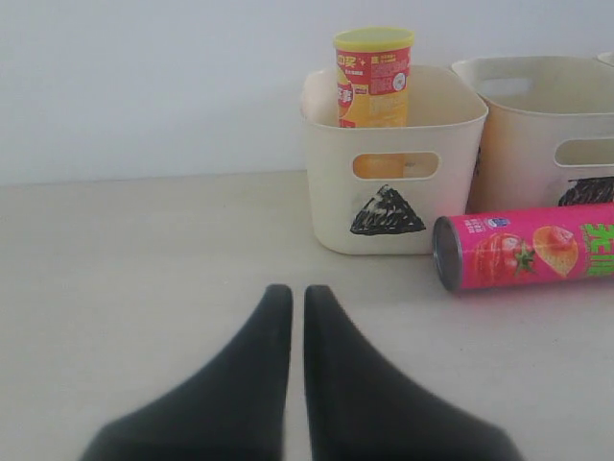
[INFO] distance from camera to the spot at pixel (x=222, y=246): 521 mm
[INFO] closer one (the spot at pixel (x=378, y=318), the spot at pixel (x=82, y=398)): the spot at pixel (x=82, y=398)
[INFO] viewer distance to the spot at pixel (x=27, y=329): 416 mm
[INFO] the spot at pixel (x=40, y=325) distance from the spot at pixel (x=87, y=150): 316 mm
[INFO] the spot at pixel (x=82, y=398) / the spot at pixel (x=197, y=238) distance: 220 mm
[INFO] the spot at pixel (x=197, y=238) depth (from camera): 538 mm
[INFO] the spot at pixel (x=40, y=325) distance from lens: 421 mm
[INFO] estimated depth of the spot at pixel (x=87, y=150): 667 mm
